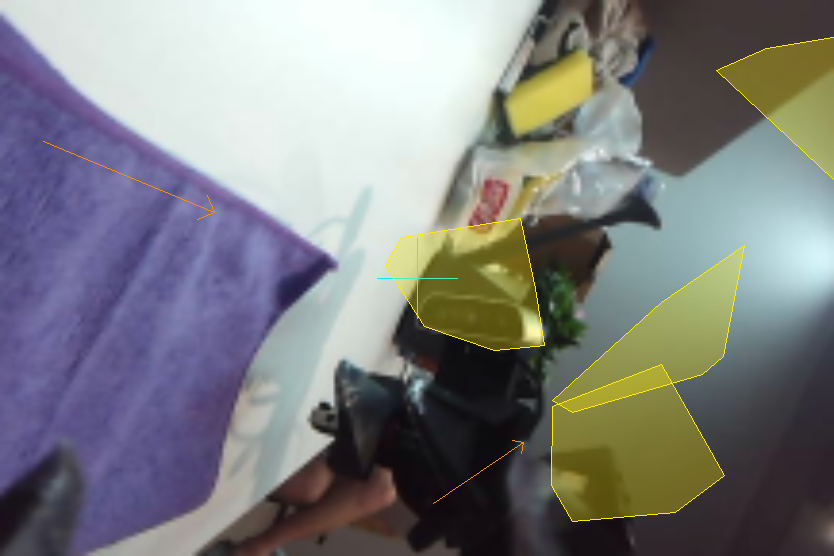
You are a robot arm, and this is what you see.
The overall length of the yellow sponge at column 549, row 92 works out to eleven centimetres.
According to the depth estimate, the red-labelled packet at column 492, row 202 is seventy-eight centimetres from the camera.
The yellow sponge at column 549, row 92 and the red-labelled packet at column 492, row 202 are fourteen centimetres apart.
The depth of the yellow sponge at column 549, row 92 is seventy-nine centimetres.
